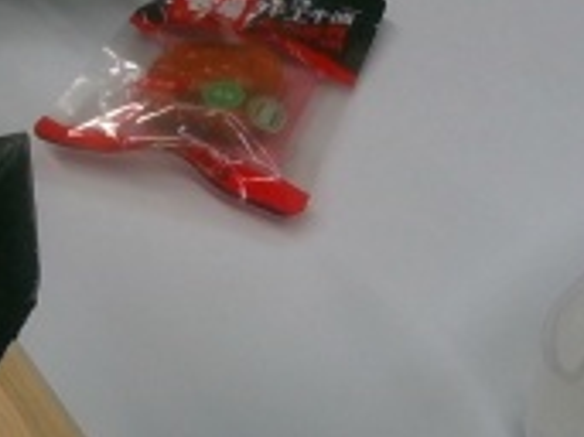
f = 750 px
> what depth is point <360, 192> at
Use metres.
0.303 m
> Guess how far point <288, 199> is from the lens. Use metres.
0.283 m
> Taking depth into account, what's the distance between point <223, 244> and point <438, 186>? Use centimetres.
9.3 cm
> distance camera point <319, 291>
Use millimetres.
270 mm
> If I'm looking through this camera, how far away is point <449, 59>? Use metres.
0.365 m
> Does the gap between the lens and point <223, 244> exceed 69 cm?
no
